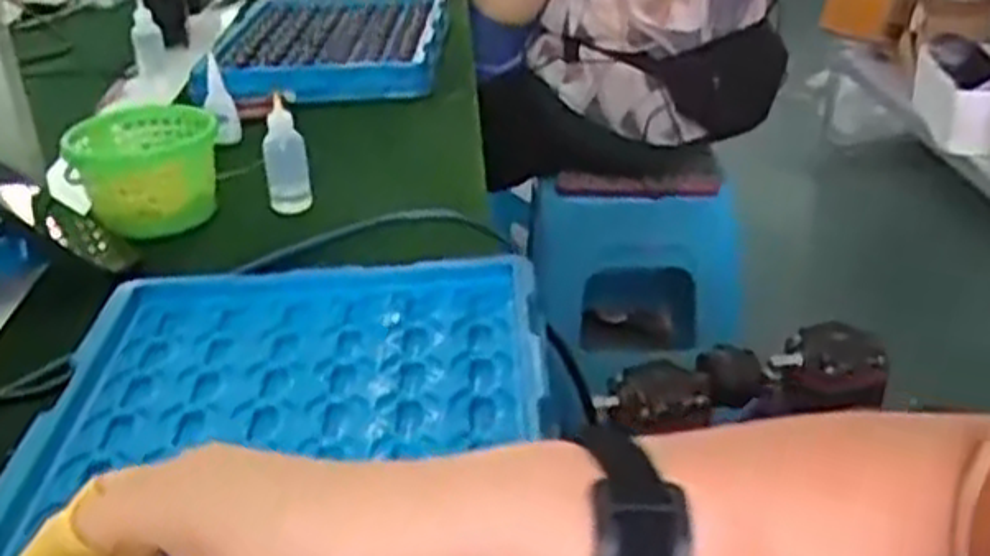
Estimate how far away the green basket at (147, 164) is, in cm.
91.9
